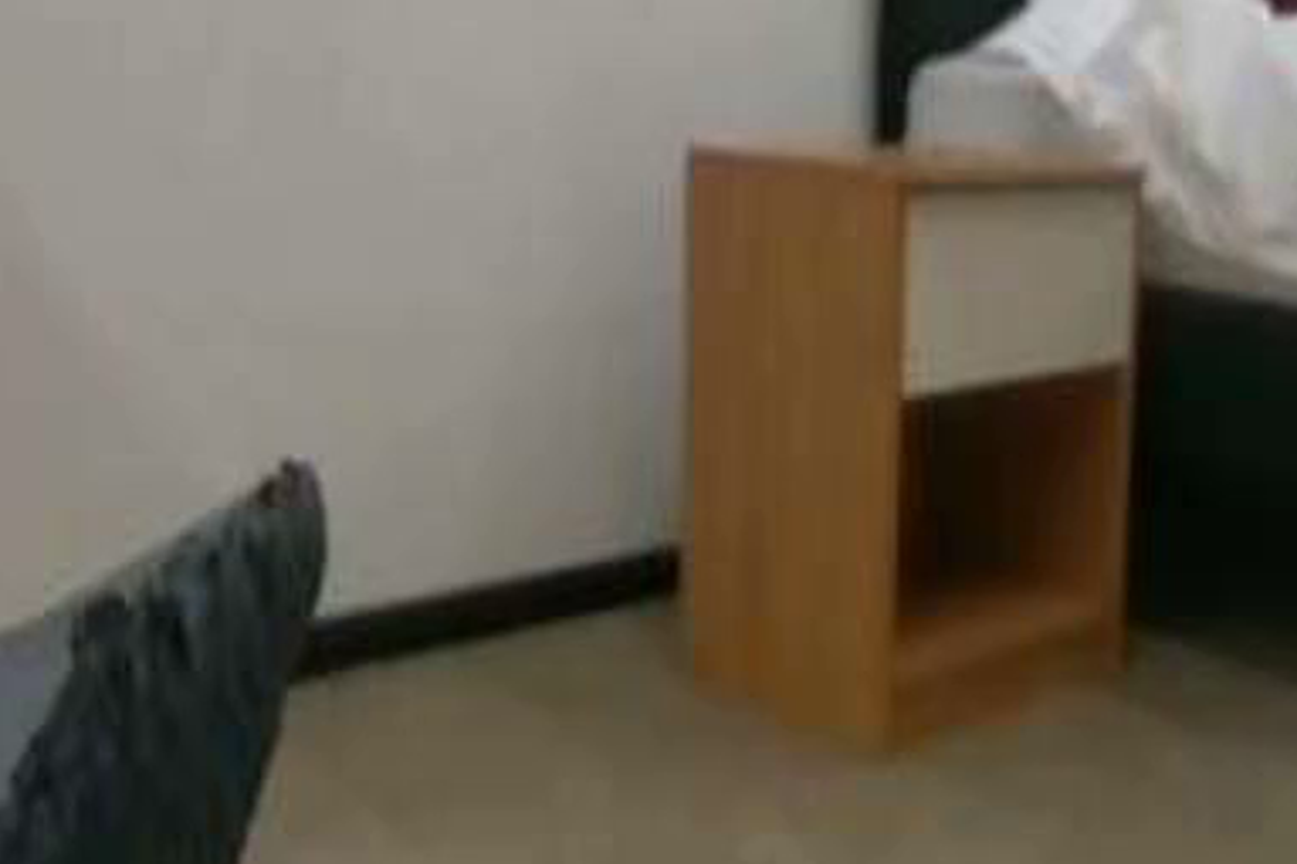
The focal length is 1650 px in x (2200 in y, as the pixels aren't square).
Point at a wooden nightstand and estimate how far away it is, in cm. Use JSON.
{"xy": [909, 320], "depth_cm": 152.6}
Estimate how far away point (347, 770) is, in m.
1.508
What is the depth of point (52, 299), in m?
1.497
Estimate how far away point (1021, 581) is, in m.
1.874
